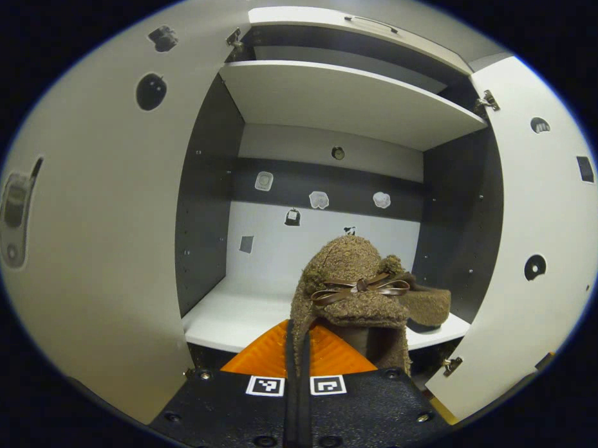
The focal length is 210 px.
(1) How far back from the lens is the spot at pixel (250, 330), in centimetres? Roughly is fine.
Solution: 25 centimetres
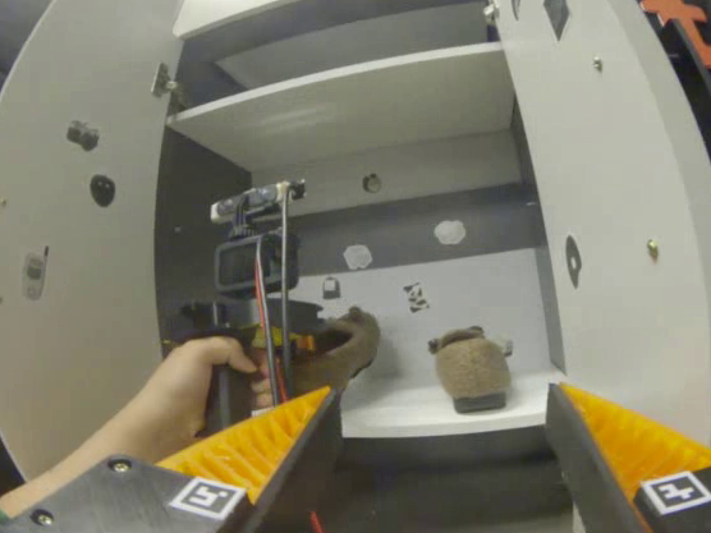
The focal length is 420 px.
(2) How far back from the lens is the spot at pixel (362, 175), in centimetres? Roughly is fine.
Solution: 72 centimetres
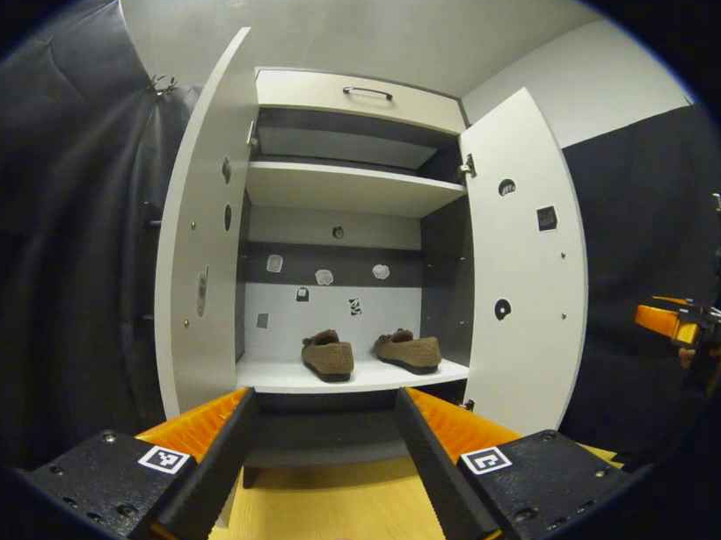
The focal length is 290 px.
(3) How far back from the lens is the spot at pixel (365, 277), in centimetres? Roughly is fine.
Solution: 76 centimetres
